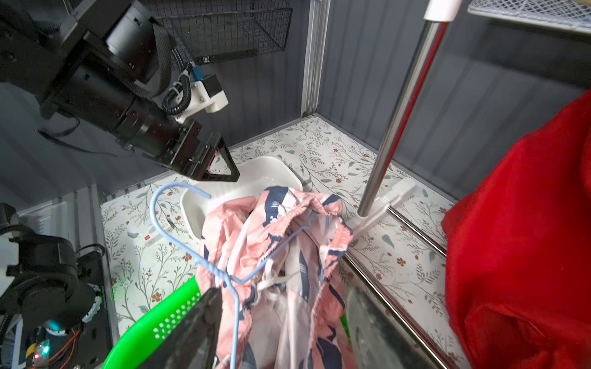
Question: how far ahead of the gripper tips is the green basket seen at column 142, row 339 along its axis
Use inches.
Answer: About 3.1 in.

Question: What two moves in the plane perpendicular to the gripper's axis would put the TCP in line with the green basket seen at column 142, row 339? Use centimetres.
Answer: Left: 17.5 cm and down: 18.2 cm.

